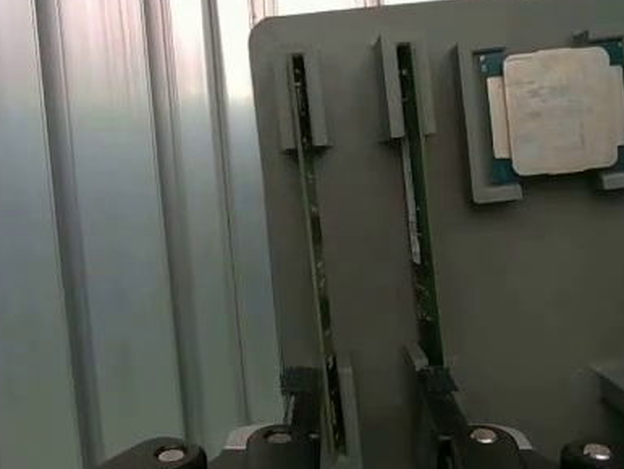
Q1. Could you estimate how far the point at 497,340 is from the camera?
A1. It's roughly 0.236 m from the lens.

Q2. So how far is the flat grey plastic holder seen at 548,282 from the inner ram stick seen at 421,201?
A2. Straight line: 0.064 m.

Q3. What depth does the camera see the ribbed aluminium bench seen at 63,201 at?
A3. It's roughly 0.241 m from the lens.

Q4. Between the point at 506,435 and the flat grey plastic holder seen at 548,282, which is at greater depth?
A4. The flat grey plastic holder seen at 548,282, by depth.

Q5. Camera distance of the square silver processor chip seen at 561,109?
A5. Depth: 0.216 m.

